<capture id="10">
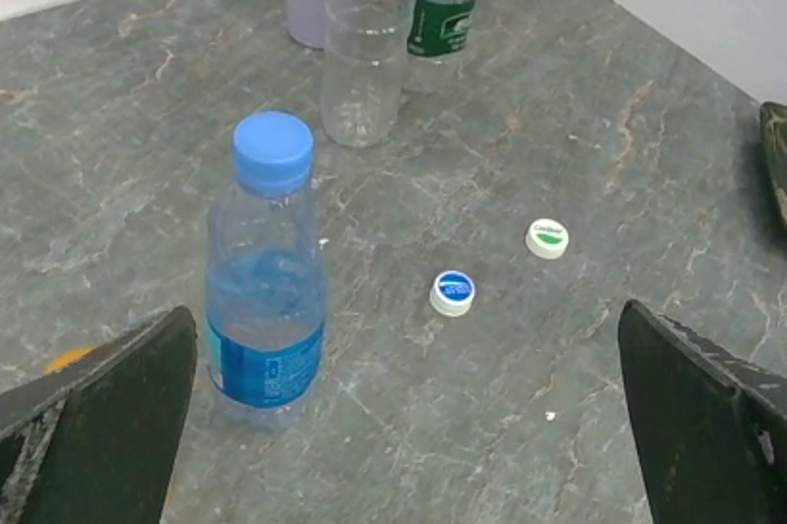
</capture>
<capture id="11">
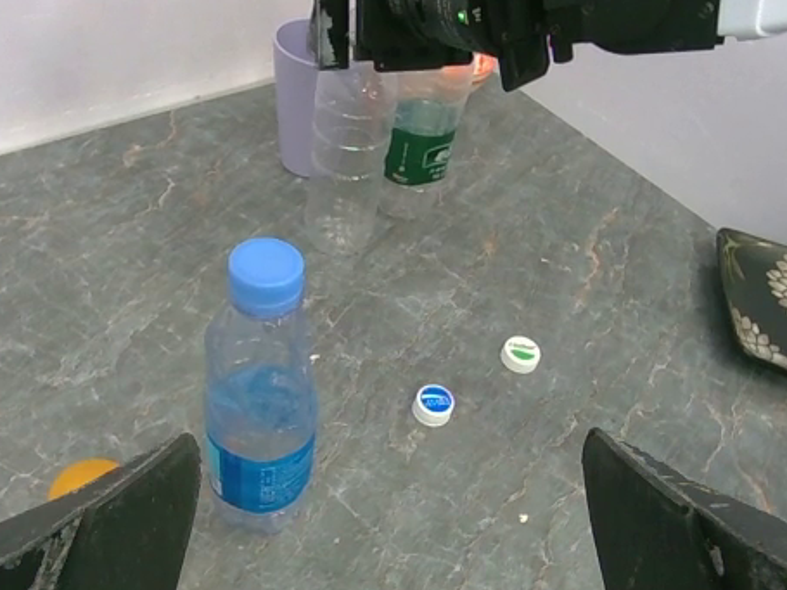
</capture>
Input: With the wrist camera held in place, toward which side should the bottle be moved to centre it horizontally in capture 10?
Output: right
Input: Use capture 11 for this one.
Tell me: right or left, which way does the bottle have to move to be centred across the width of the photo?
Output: right
